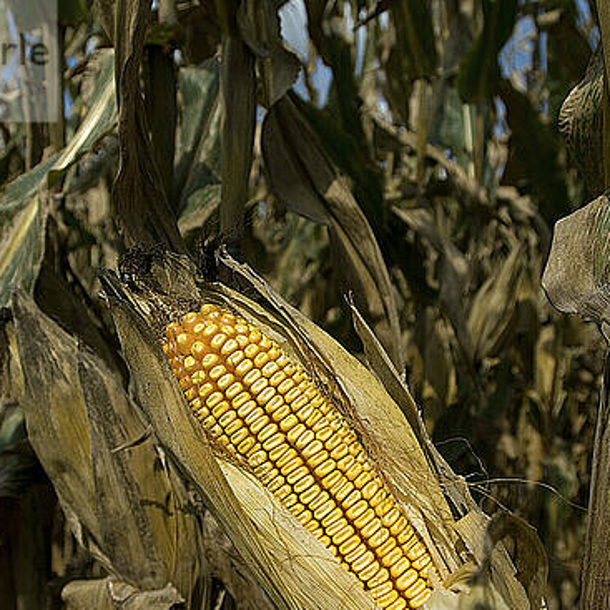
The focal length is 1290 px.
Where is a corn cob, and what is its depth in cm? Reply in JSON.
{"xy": [300, 451], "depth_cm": 53.6}
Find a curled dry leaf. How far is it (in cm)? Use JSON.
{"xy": [102, 456], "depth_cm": 65.7}
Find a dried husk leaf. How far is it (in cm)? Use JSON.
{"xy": [364, 416], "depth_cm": 55.7}
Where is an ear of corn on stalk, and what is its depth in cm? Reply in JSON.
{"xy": [270, 496], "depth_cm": 53.7}
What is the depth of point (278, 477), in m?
0.54
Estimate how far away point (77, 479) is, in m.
0.67
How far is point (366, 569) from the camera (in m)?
0.53
